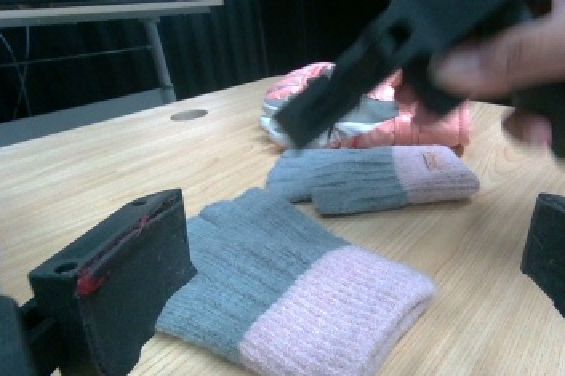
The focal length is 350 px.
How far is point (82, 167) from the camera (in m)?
0.340
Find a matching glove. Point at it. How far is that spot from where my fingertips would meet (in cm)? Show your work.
Where the fingertips would meet: pixel (352, 215), depth ≈ 11.4 cm
Matching glove: pixel (383, 178), depth ≈ 26.2 cm
Ahead = object depth - fingertip depth = 26.2 - 11.4 = 14.8 cm
Right of the fingertips ≈ 3.5 cm
Down from the fingertips ≈ -1.8 cm
Total distance = √(ahead² + right² + down²) = √(14.8² + 3.5² + (-1.8)²) = 15.3 cm
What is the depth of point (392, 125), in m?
0.312
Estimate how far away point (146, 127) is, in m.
0.441
